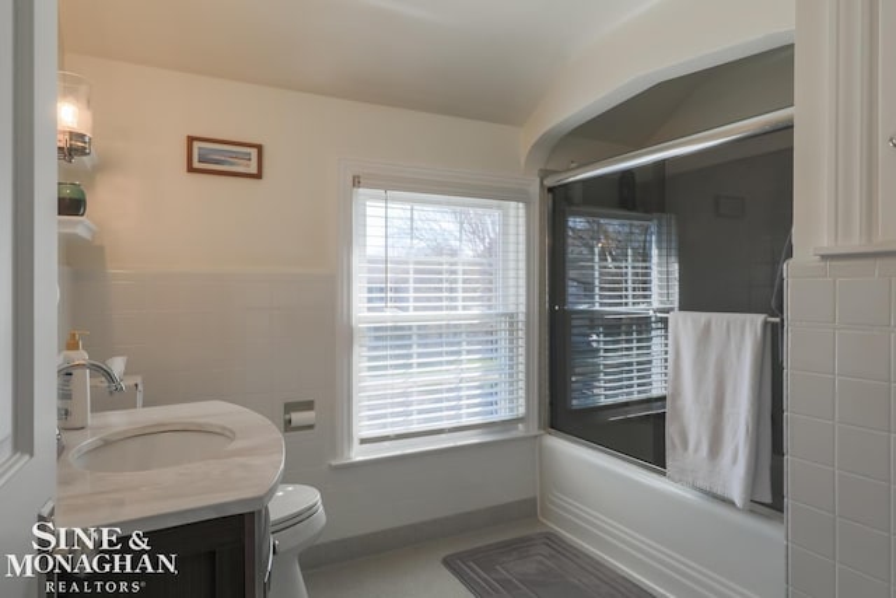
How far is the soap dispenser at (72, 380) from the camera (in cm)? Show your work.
Edges: (74, 330), (74, 429)
Physical size ≈ 25.8 cm
Size in pixels = 429 - 330 = 99 px
Focal length ≈ 530 px
Depth = focal length * physical size / size in pixels = 530 * 25.8 / 99 = 138.1 cm
